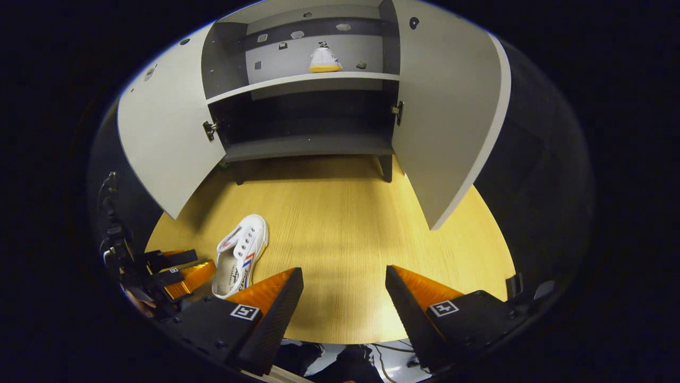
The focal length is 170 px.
Question: Along the viewing direction, how far away is the wooden tabletop seen at (340, 223)? A rough figure will do.
Answer: Approximately 38 centimetres.

Question: Along the viewing direction, how far away is the spot at (227, 157)? A rough figure will do.
Answer: Approximately 39 centimetres.

Question: Along the viewing direction, how far away is the spot at (293, 225)? A rough figure will do.
Answer: Approximately 38 centimetres.

Question: Along the viewing direction, how far away is the spot at (355, 232)? A rough figure will do.
Answer: Approximately 36 centimetres.

Question: Along the viewing direction, how far away is the spot at (313, 101)? A rough figure will do.
Answer: Approximately 54 centimetres.

Question: Along the viewing direction, how far away is the spot at (362, 247)? A rough figure will do.
Answer: Approximately 34 centimetres.

